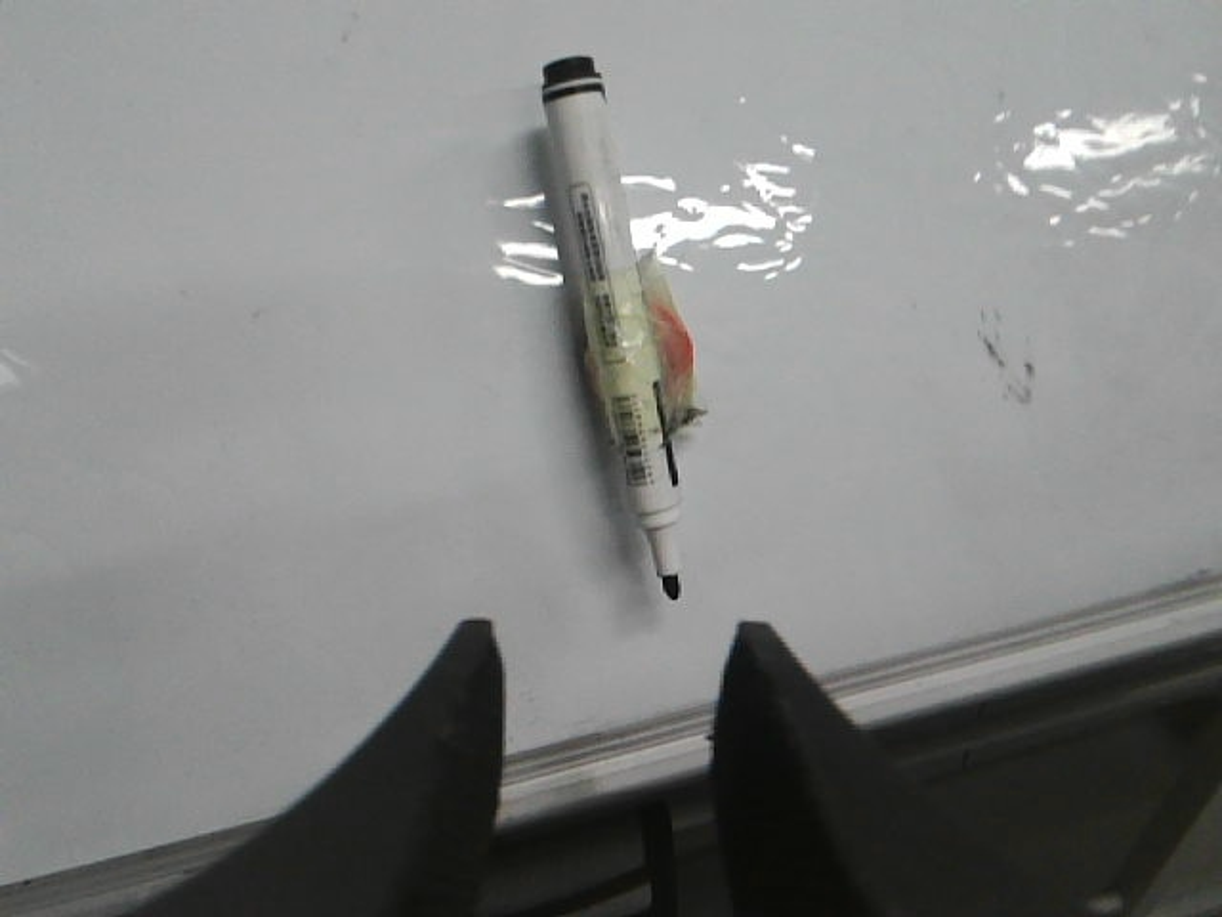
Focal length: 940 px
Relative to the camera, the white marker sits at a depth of 230 mm.
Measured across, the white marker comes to 17 mm.
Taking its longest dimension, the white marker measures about 138 mm.
